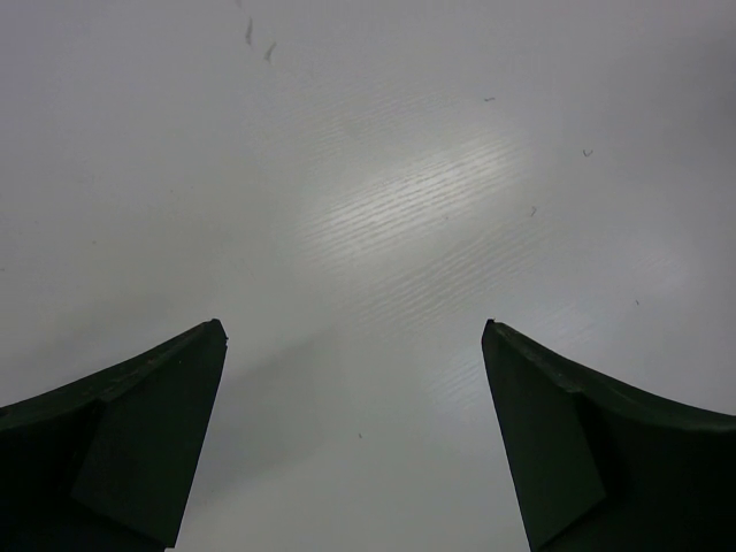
Question: Please tell me whether point (x=634, y=83) or point (x=196, y=189) is farther from the camera. Return JSON.
Answer: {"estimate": "point (x=634, y=83)"}

Question: what is distance between point (x=612, y=340) and point (x=504, y=156)
(Unit: centimeters) Return JSON.
Answer: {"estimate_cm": 16.7}

Question: Need to know if point (x=332, y=199) is further from the camera than point (x=641, y=104). Return JSON.
Answer: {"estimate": false}

Question: How far into the scene is point (x=612, y=340), counting from the camera (centimeters)? Return JSON.
Answer: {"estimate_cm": 35.0}

Question: Next, the distance between point (x=641, y=104) and point (x=332, y=199). (Unit: centimeters) Return JSON.
Answer: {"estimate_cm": 26.1}

Question: How far is point (x=196, y=189) located from point (x=634, y=83) (centimeters)? Return JSON.
Answer: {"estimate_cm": 34.0}

Question: Could you check if point (x=504, y=156) is closer to the camera than 80 centimeters? Return JSON.
Answer: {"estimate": true}

Question: Less than 66 centimeters between the lens and point (x=321, y=526)? Return JSON.
Answer: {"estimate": true}

